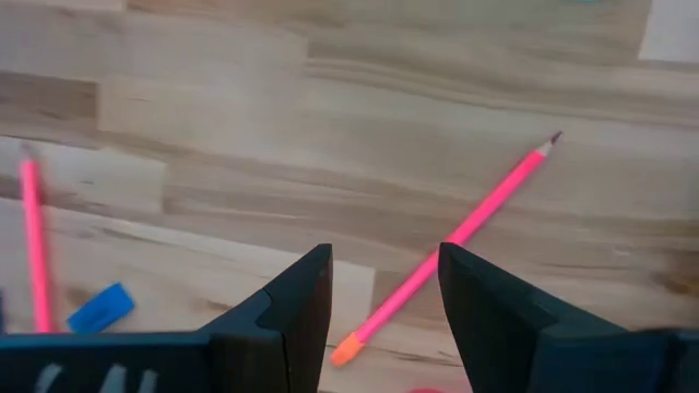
Pick the nearer of the point at <310, 260> and the point at <651, 119>.

point at <310, 260>

how far away is the point at <269, 24> from the camera in this shot
(in metres) Leave out the unit.

0.203

Depth of the point at <419, 80> from the viewer (metres)? Leave out the unit.

0.194

The point at <269, 24> from the point at <317, 212>, distance (metres)? Leave out the unit.

0.113

Using depth, how far is the point at <310, 260> from the point at <190, 80> (metres)? Leave out the unit.

0.177

Under 0.11 m from the camera, the point at <190, 80>?

nope

